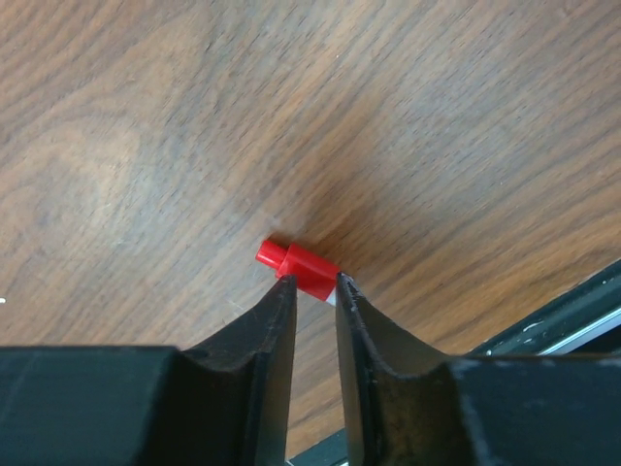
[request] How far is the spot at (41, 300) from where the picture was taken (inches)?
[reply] 7.0 inches.
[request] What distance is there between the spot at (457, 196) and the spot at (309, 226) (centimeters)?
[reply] 5.9 centimeters.
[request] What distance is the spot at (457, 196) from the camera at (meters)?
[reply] 0.148 meters.
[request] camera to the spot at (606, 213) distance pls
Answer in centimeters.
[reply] 14.6 centimeters.
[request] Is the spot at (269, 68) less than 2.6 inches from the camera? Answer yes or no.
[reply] No.
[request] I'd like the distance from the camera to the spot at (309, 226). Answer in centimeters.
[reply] 15.6 centimeters.
